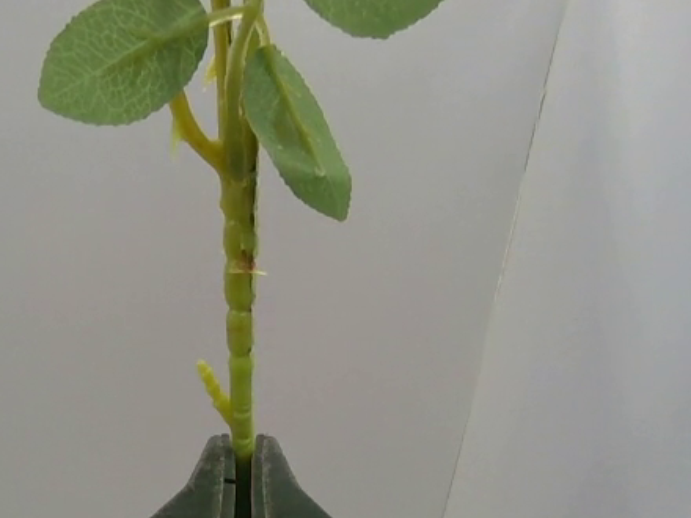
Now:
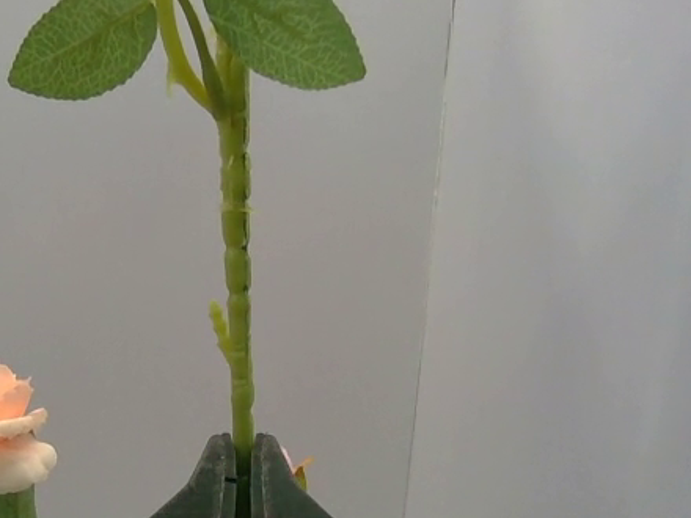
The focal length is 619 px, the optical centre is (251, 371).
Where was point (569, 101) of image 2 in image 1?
[645, 232]
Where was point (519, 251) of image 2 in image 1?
[576, 360]
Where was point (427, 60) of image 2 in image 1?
[512, 153]
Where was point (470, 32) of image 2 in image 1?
[558, 135]
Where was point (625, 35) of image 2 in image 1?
out of view
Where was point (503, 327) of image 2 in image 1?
[551, 426]
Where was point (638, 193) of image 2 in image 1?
out of view
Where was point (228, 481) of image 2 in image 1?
on the gripper
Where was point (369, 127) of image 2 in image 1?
[447, 212]
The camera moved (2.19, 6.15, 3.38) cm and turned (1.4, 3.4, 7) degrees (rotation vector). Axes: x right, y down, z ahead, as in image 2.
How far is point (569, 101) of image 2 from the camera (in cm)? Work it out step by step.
Match in image 1: (645, 232)
Lens distortion: small
With the camera's turn undone = (645, 232) rotated by (-1.4, -3.4, -7) degrees = (575, 209)
Parallax in y = 209 - 101 = 108 px
Pixels from centre = 209 - 371 = -162 px
Depth = (focal length * move down - pixels from centre * move ahead) / parallax = (619 * 6.15 - (-162) * 3.38) / 108 = (3806.85 - (-547.56)) / 108 = 4354.41 / 108 = 40.3 cm
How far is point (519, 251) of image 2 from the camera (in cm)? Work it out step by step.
Match in image 1: (576, 360)
Lens distortion: small
With the camera's turn undone = (576, 360) rotated by (-1.4, -3.4, -7) degrees = (528, 339)
Parallax in y = 339 - 251 = 88 px
Pixels from centre = 339 - 371 = -32 px
Depth = (focal length * move down - pixels from centre * move ahead) / parallax = (619 * 6.15 - (-32) * 3.38) / 88 = (3806.85 - (-108.16)) / 88 = 3915.01 / 88 = 44.5 cm
